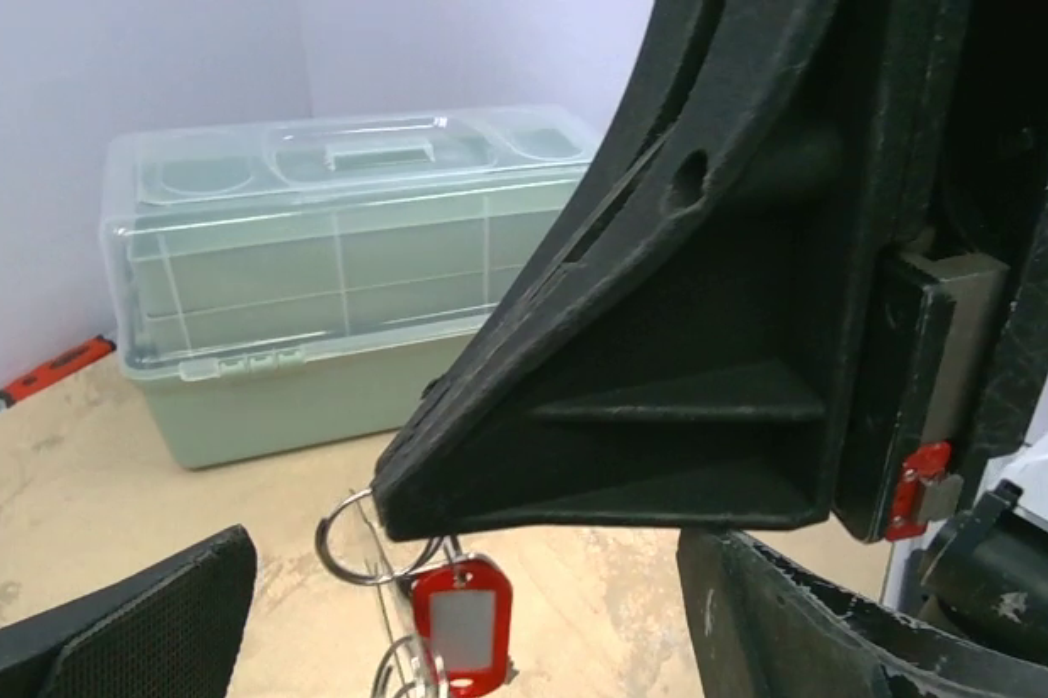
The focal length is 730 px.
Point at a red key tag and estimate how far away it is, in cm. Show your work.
Position in the image: (461, 593)
Endpoints: (429, 643), (510, 613)
Apparent size = sqrt((510 - 429)^2 + (643 - 613)^2) = 86 px
Physical size: about 1.8 cm
Distance = focal length * physical size / apparent size = 730 * 1.8 / 86 = 15.3 cm
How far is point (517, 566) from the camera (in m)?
0.53
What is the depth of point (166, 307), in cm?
48.6
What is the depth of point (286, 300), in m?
0.51
